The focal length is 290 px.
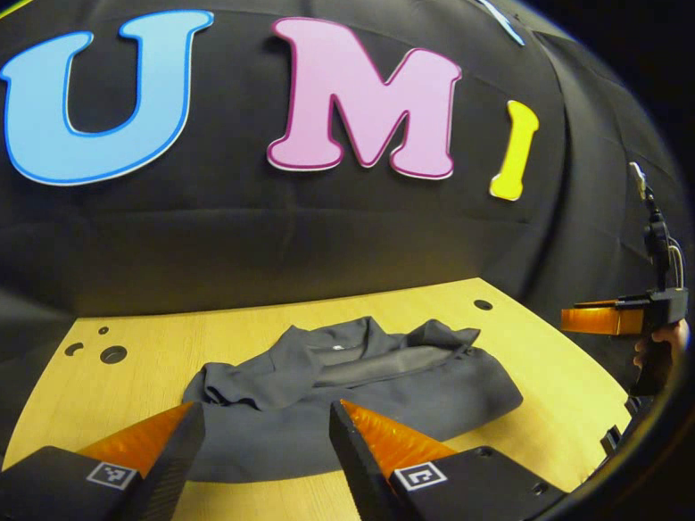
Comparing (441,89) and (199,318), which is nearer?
(441,89)

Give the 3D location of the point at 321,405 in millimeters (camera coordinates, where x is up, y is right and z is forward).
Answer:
(-218, -23, 337)

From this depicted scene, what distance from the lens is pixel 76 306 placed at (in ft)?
1.21

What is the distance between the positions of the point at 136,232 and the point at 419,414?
53.4 cm

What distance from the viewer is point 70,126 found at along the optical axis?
0.656 ft

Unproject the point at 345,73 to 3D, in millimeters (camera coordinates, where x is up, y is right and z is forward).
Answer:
(318, 23, 348)

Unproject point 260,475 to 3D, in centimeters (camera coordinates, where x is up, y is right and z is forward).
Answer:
(-26.9, -7.4, 21.9)

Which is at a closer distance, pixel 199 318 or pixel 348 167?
pixel 348 167

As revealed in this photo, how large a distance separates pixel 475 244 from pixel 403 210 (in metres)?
0.29

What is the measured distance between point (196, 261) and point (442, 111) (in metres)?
0.55

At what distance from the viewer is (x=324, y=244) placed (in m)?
0.52

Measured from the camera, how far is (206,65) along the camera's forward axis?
0.863 feet

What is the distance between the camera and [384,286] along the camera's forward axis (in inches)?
26.15

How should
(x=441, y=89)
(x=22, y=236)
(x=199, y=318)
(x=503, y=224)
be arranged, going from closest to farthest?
(x=22, y=236) < (x=441, y=89) < (x=199, y=318) < (x=503, y=224)

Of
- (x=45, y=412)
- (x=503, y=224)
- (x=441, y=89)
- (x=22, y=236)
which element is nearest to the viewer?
(x=45, y=412)

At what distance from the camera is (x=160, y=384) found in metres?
0.33

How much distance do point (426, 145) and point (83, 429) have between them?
0.76m

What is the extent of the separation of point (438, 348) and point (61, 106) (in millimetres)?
737

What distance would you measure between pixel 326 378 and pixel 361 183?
356 mm

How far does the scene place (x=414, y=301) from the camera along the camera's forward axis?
680 mm

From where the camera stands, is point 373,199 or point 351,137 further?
point 373,199

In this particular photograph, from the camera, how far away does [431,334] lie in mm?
455

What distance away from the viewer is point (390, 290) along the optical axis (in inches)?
26.98
